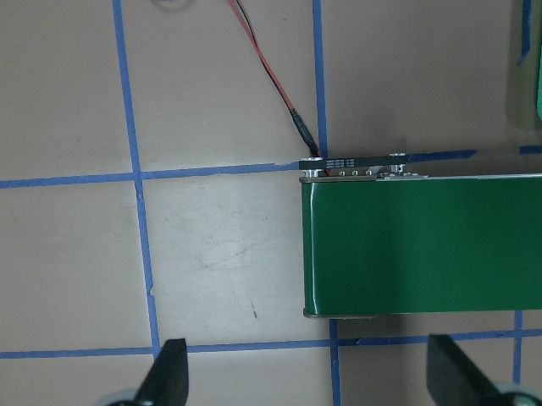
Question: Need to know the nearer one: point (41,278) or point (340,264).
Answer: Point (340,264).

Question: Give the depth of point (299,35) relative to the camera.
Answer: Around 47.0 centimeters.

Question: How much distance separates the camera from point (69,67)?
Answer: Around 48.5 centimeters.

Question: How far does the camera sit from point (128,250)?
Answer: Around 51.7 centimeters.

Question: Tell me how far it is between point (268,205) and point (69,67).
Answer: Around 30.1 centimeters.

